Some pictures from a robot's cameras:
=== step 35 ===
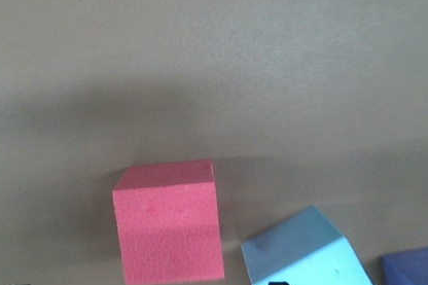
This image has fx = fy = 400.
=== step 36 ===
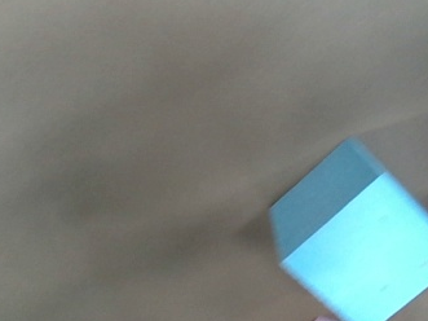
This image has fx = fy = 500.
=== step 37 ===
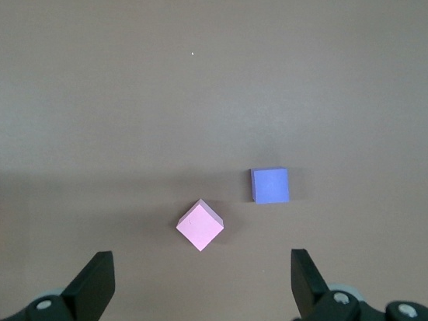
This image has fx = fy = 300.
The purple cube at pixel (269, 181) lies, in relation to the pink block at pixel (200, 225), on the right side of it in the image.
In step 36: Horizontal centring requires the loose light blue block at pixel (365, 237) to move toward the left.
